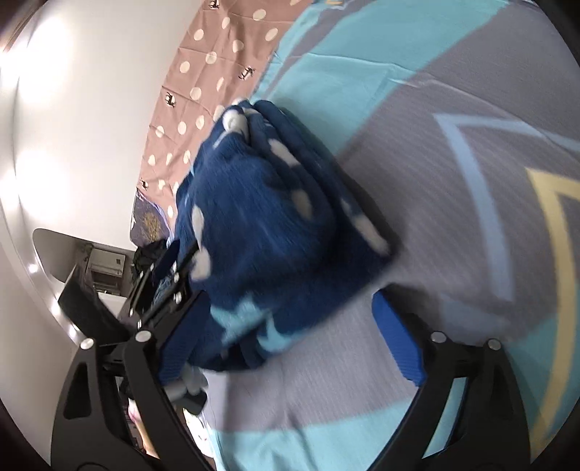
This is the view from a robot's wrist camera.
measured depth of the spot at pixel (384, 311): 9 centimeters.
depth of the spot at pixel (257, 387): 18 centimeters.
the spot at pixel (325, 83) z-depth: 20 centimeters.
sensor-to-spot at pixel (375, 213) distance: 13 centimeters.
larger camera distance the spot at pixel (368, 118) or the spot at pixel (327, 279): The spot at pixel (368, 118).
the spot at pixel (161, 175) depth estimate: 114 centimeters.
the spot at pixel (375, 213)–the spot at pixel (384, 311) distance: 6 centimeters.
